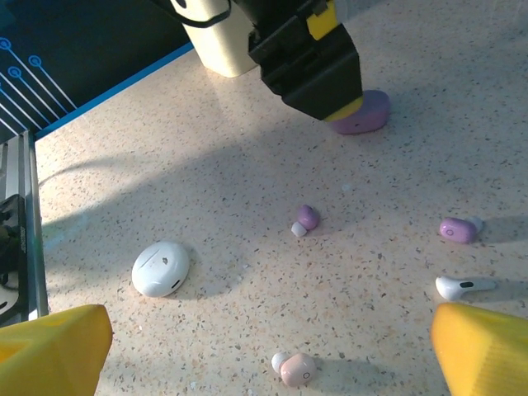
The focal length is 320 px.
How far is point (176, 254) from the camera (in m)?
0.268
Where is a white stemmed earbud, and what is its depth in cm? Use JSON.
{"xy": [462, 285], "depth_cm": 19.1}
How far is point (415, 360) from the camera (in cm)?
18.7
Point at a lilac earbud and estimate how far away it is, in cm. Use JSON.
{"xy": [305, 218], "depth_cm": 26.0}
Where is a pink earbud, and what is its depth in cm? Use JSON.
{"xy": [296, 368], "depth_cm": 19.1}
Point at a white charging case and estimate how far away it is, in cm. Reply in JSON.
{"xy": [161, 267], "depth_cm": 26.1}
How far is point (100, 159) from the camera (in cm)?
44.0
